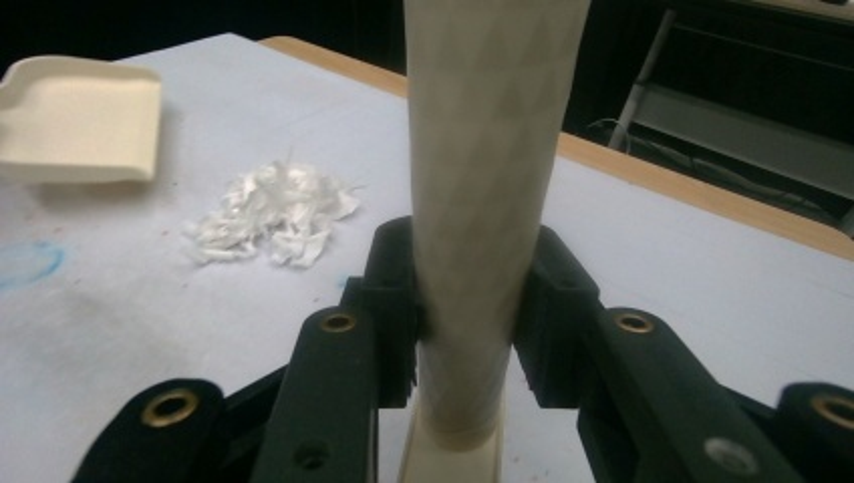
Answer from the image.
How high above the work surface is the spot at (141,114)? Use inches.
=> 0.6 in
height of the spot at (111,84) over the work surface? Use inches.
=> 0.8 in
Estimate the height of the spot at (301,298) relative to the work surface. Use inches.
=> 0.0 in
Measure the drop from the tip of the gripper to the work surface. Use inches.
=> 5.5 in
